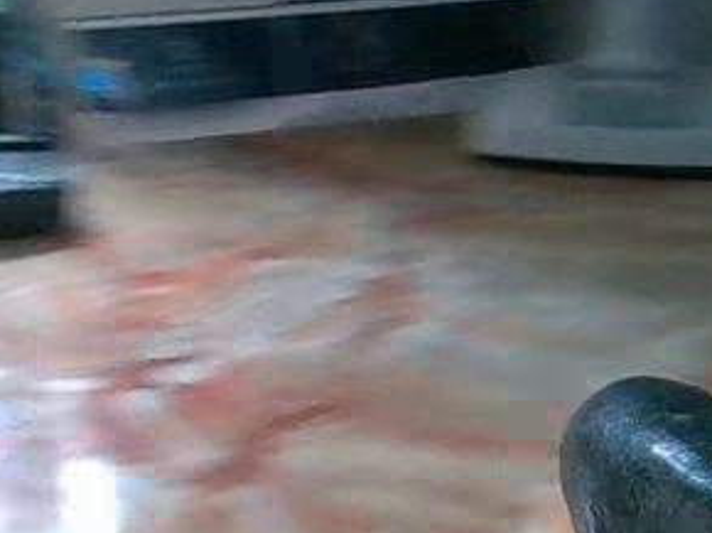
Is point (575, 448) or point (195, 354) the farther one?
point (195, 354)

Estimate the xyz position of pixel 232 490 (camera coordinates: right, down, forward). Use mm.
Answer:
(-44, 80, 354)

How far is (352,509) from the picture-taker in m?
0.35

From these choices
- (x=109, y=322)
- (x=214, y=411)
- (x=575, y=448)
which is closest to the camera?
(x=575, y=448)

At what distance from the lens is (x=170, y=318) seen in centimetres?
50.5

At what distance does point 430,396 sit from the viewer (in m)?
0.43

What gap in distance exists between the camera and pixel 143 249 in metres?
0.61

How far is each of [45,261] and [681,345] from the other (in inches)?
13.73

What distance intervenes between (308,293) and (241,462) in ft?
0.59

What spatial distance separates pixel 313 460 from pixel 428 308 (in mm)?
168

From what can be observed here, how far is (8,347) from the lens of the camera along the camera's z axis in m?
0.46

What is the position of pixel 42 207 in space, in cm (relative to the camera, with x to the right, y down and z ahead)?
(-20.2, -3.9, 63.4)

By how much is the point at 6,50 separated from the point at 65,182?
47.1 centimetres

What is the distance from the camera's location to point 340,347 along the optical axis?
47.7 cm

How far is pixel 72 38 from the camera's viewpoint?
38.66 inches

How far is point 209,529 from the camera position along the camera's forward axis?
0.33m

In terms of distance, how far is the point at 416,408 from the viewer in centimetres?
42.3

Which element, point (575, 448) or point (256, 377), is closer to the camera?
point (575, 448)

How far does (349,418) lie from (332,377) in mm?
40

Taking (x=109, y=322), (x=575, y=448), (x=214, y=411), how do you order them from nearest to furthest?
(x=575, y=448), (x=214, y=411), (x=109, y=322)

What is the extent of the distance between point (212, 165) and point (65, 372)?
411 millimetres

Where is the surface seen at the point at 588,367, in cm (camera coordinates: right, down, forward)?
(10.2, 4.6, 46.8)
